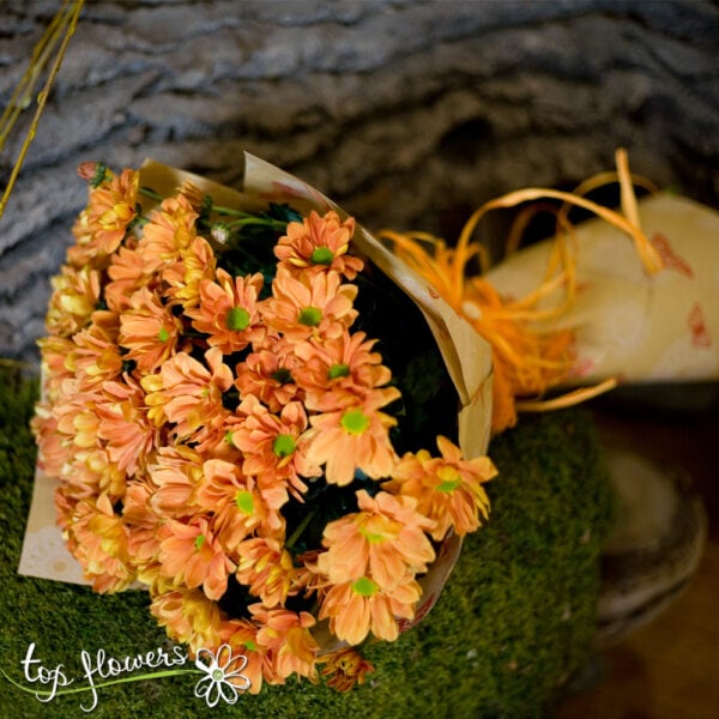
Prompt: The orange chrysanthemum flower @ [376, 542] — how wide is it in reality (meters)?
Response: 0.055 m, roughly.

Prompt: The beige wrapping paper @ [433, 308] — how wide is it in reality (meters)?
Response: 0.279 m, roughly.

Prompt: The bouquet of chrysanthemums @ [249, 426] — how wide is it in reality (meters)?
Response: 0.278 m, roughly.

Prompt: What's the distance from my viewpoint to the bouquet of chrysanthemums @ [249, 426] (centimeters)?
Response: Roughly 57.1 cm from the viewpoint.

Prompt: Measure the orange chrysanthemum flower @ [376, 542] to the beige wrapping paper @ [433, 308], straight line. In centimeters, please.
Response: About 13.2 cm apart.

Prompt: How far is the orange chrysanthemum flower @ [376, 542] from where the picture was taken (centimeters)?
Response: Approximately 56.4 cm.

